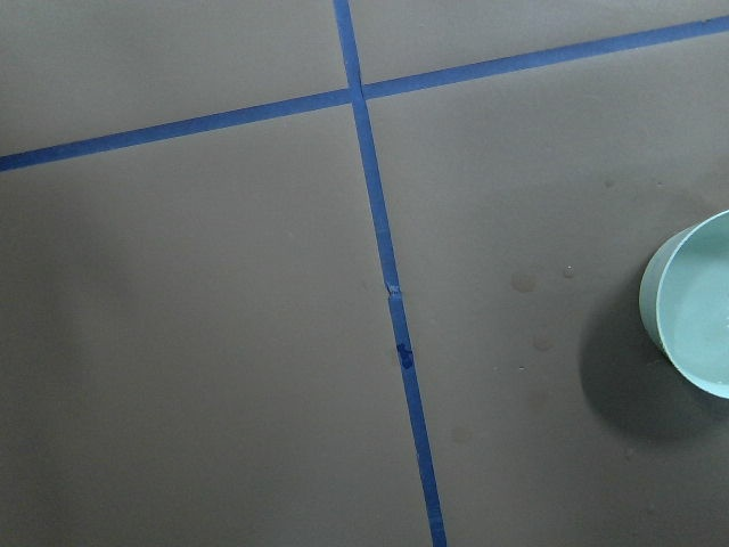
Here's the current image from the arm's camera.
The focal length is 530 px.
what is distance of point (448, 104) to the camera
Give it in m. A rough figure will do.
~0.35 metres.
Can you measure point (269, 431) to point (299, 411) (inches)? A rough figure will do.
~1 inch.
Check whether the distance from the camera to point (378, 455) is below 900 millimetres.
Yes.
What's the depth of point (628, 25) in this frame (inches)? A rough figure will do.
~14 inches.
